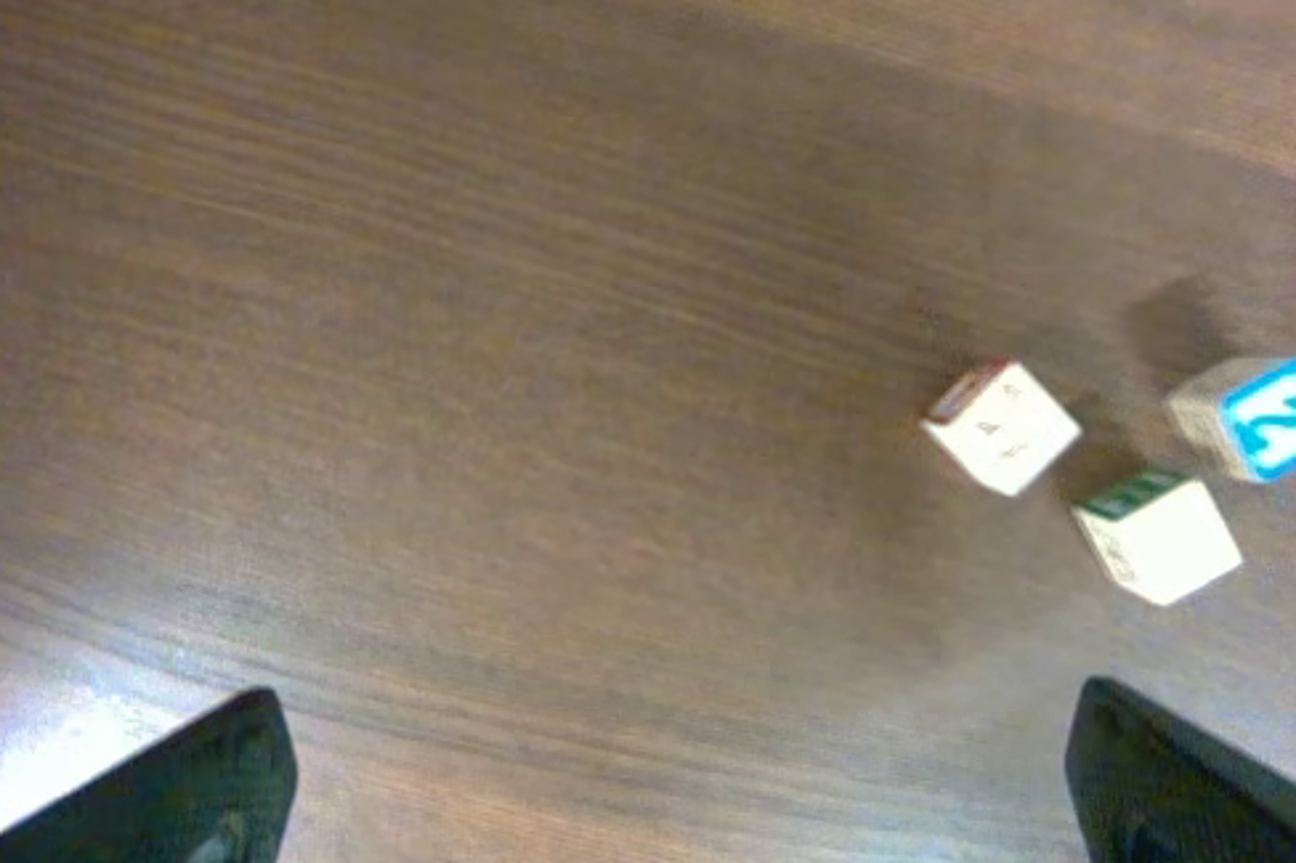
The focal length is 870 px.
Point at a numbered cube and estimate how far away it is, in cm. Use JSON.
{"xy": [999, 423], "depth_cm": 26.5}
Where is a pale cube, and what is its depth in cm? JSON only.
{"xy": [1153, 527], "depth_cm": 26.8}
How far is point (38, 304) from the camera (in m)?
0.292
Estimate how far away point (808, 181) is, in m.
0.289
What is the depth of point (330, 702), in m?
0.303
